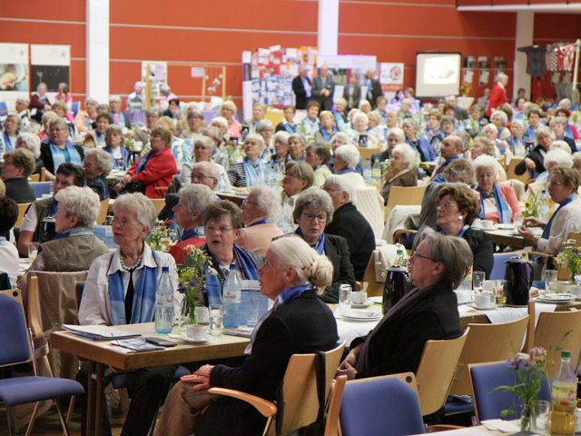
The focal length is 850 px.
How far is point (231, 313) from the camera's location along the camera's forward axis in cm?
377

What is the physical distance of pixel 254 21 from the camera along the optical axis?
2005cm

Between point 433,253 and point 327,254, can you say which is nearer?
point 433,253

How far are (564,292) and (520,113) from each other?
1315cm

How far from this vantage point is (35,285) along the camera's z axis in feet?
13.4

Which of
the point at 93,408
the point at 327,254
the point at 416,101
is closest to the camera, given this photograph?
the point at 93,408

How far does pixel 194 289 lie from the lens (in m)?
3.66

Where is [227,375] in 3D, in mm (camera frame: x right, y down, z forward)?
(-228, 570, 3062)

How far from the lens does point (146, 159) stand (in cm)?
859

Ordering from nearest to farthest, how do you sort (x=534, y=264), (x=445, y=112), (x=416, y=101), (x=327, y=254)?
(x=327, y=254)
(x=534, y=264)
(x=445, y=112)
(x=416, y=101)

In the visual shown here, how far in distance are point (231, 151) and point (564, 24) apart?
17825 mm

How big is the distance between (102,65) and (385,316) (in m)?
16.0

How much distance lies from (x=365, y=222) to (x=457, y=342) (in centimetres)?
238

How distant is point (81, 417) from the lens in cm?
428

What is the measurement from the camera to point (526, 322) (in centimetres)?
373

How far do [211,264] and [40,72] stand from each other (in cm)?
1447

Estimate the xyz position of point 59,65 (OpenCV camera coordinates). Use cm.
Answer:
(-479, -315, 1756)

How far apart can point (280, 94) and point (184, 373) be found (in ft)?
49.7

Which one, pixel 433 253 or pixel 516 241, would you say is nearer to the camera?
pixel 433 253

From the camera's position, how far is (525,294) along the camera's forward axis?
4.41 metres

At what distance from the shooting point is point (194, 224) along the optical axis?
507 cm

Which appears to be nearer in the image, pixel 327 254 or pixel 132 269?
pixel 132 269

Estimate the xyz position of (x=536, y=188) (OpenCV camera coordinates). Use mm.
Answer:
(2288, -275, 7891)
